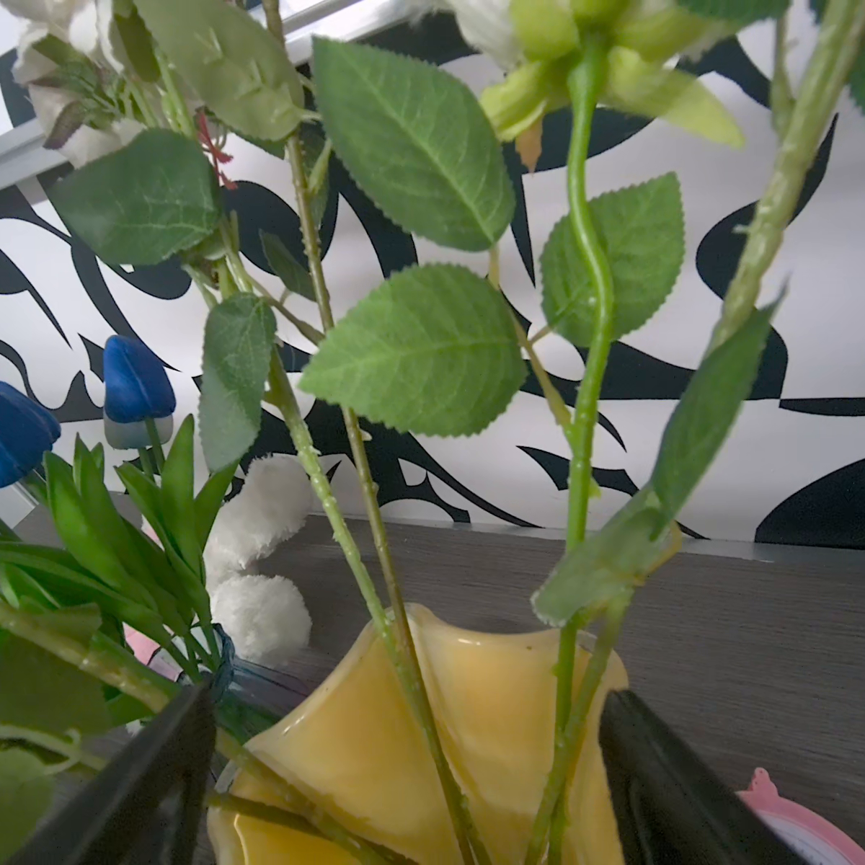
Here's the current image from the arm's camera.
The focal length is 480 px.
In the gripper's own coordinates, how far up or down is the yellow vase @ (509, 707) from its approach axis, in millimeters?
68 mm down
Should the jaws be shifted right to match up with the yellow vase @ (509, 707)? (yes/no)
yes
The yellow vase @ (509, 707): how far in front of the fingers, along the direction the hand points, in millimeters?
50 mm
